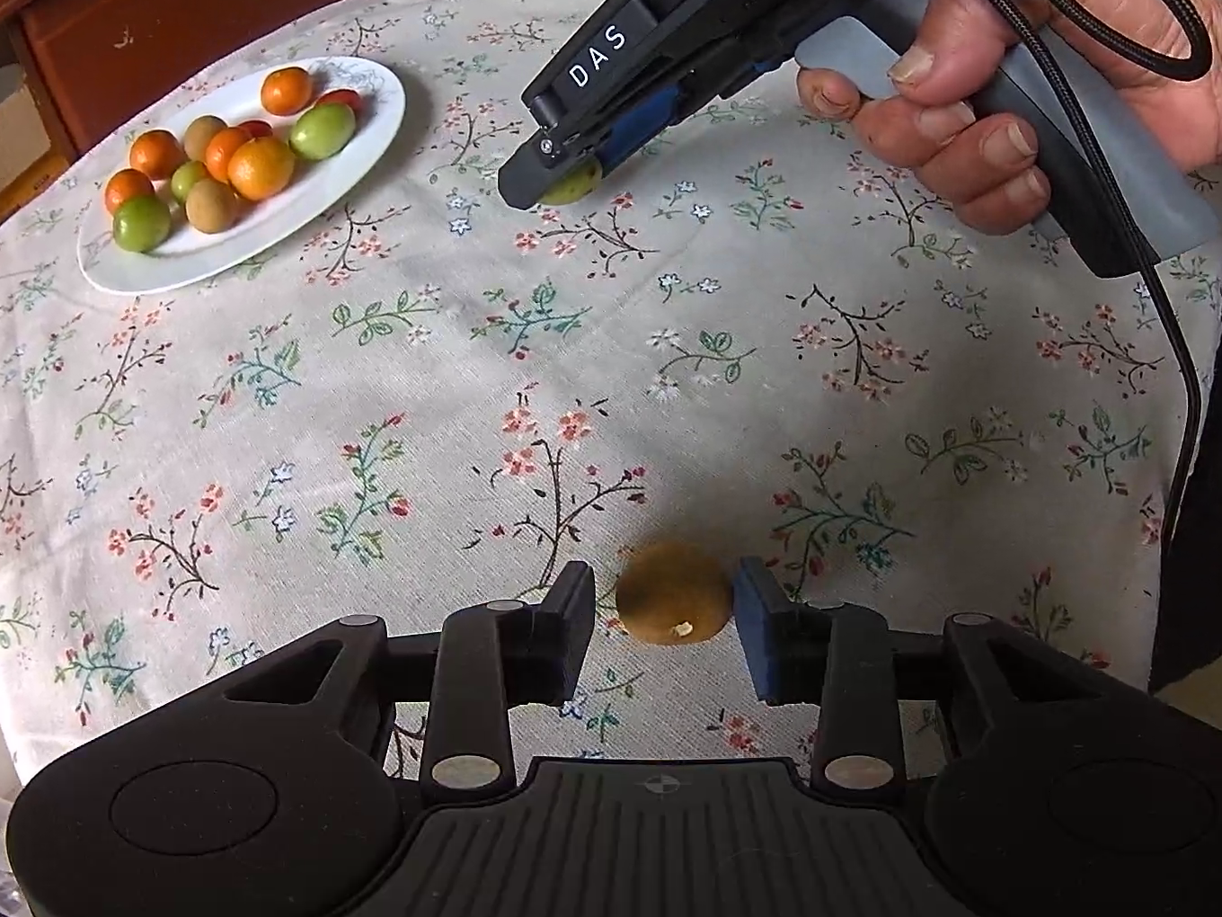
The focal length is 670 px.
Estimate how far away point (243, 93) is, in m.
0.334
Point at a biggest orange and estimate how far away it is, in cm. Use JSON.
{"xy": [261, 169], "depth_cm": 26.5}
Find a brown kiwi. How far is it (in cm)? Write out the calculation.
Location: (675, 595)
Edges: (673, 541), (673, 644)
Span in the image = 644 - 541 = 103 px
Physical span ~ 2.3 cm
Distance = focal length * physical span / span in the image = 670 * 2.3 / 103 = 15.0 cm
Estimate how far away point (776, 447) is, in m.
0.214
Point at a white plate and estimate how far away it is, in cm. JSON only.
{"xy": [186, 258], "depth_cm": 25.4}
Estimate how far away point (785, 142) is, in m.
0.316
